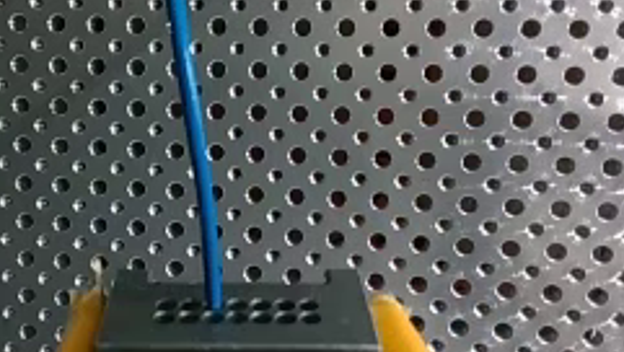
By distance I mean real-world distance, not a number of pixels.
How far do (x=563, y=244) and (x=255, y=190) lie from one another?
145mm

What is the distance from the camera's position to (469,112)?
368 millimetres

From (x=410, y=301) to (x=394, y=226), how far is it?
0.125 ft

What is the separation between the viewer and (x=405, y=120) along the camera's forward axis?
371mm

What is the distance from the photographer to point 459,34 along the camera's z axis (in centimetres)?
36.4

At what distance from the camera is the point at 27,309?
396 millimetres

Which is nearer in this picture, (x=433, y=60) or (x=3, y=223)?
(x=433, y=60)

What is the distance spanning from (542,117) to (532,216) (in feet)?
0.148

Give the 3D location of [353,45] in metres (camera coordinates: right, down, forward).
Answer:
(0.019, -0.060, 0.367)

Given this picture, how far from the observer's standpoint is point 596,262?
14.76 inches

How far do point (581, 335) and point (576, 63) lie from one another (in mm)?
126

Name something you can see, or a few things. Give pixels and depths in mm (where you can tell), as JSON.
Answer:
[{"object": "bench", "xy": [513, 135], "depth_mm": 369}, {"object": "connector", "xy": [239, 330]}, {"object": "cable", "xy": [192, 110]}]

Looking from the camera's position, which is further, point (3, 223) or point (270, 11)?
point (3, 223)

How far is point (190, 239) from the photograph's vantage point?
38.5 centimetres

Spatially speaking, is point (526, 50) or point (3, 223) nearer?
point (526, 50)

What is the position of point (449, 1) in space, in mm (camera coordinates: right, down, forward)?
(61, -78, 362)

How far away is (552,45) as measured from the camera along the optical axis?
362mm

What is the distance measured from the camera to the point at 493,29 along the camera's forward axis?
1.191 feet
